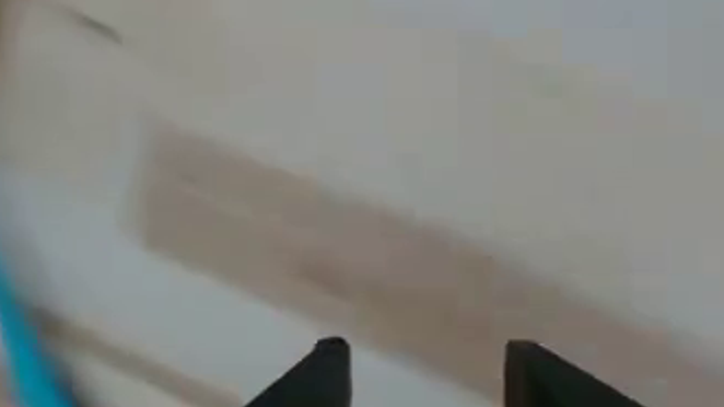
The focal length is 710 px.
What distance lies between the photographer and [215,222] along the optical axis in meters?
0.207

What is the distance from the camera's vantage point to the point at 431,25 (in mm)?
183

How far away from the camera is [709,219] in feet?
0.578

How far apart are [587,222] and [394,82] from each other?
0.202ft

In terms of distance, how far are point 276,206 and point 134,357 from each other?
0.071 m

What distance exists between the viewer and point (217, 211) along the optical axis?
0.207 meters

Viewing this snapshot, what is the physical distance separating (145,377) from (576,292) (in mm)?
134

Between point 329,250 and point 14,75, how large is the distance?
4.22 inches

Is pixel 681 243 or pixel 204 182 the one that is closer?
pixel 681 243

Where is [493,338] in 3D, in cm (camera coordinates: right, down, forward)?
(3.6, 3.7, 19.5)

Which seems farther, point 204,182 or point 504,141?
point 204,182

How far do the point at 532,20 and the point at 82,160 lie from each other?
0.440ft

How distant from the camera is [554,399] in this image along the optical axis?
82 mm

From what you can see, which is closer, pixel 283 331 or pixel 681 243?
pixel 681 243

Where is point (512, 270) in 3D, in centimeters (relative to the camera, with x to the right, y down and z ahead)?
(4.0, 1.8, 19.0)

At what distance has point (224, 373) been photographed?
0.711 ft

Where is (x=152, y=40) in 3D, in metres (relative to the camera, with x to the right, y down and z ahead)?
(-0.058, -0.045, 0.201)

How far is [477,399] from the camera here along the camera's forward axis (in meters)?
0.199

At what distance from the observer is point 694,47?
0.170 metres

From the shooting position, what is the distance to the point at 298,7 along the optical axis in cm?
19.0

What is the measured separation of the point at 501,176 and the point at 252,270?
0.076 meters
